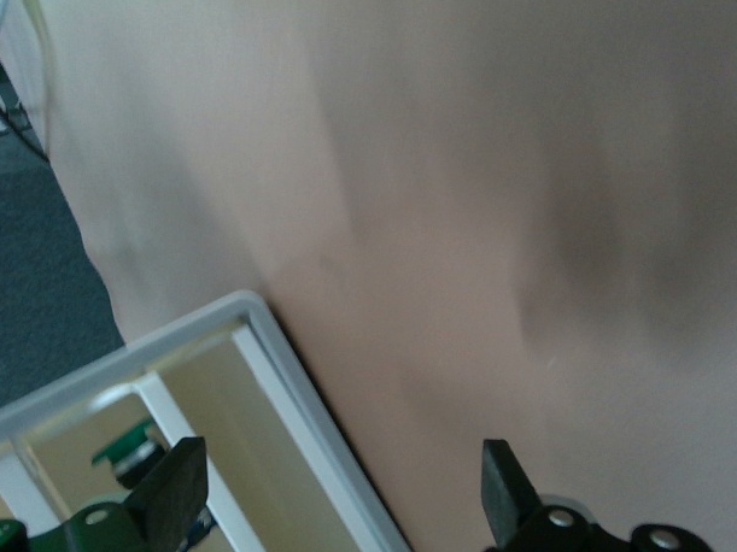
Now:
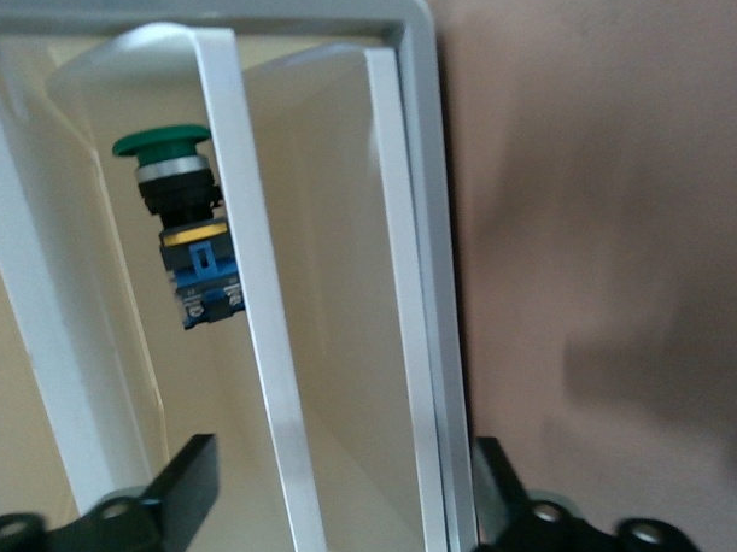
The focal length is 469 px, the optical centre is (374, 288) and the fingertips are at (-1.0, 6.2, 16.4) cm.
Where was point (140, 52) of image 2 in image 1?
[105, 408]
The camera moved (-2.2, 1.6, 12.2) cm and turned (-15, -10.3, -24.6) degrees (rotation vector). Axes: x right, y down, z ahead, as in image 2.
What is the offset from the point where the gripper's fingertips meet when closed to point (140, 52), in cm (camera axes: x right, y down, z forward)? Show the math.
In image 1: (105, 408)
Lens distortion: small
With the camera's turn undone = (105, 408) rotated by (15, 10.3, 24.6) degrees = (208, 187)
Shift in y = 187 - 52 = 135 px
Pixels from centre = 187 - 288 = -101 px
Depth = (focal length × move down - pixels from centre × move ahead) / shift = (469 × 1.6 - (-101) × 12.2) / 135 = (750.4 - (-1232.2)) / 135 = 1982.6 / 135 = 14.7 cm
Right of the camera = (x - centre x) × depth / focal length = (140 - 374) × 14.7 / 469 = -7.3 cm
Down from the camera = (y - centre y) × depth / focal length = (52 - 288) × 14.7 / 469 = -7.4 cm
Offset = (right, down, depth) - fingertips = (-7.3, -7.4, 14.7) - (-1.0, 6.2, 16.4) = (-6.3, -13.6, -1.7) cm
Between the fingers? no
